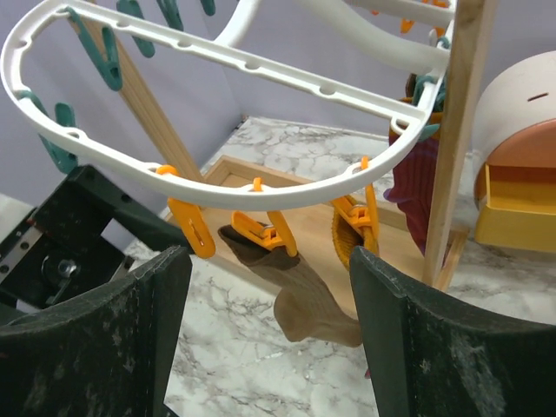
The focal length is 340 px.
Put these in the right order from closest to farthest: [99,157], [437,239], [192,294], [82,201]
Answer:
1. [99,157]
2. [82,201]
3. [437,239]
4. [192,294]

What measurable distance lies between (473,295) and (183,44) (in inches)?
21.49

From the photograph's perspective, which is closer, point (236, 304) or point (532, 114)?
point (532, 114)

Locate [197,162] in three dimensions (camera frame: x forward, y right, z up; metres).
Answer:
(0.978, -0.238, 0.141)

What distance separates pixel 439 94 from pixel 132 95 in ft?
1.643

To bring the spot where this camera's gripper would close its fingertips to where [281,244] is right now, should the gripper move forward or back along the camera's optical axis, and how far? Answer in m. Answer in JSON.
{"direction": "forward", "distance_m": 0.071}

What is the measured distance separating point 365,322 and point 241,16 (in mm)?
254

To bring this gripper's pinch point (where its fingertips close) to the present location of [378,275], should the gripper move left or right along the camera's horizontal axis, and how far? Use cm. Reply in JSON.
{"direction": "right", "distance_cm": 3.6}

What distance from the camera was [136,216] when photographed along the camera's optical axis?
27.9cm

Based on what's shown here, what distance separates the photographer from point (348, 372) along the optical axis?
0.517m

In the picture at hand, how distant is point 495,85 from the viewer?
0.543 meters

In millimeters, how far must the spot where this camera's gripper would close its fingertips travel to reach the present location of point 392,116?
137

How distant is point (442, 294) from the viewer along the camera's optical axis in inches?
3.44

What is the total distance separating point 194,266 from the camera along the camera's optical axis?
0.717 meters

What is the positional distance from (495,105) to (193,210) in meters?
0.516

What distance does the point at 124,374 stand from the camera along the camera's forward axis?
0.089 m

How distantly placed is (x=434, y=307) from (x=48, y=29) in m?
0.761

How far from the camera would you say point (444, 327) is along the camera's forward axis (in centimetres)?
6.3

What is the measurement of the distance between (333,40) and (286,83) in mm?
552

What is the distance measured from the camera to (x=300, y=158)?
33.63 inches

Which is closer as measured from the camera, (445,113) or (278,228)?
(278,228)

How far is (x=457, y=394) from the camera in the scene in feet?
0.202

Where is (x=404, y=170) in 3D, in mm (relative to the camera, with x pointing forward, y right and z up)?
(407, 148, 48)

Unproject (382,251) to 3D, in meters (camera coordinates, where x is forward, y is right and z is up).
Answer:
(0.629, 0.188, -0.075)

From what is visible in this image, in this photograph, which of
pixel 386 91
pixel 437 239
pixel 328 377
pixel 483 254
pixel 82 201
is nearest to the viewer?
pixel 82 201

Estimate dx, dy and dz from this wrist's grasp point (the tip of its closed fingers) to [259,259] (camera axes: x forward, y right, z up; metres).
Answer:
(0.078, -0.008, -0.013)

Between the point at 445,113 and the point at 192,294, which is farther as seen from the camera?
the point at 192,294
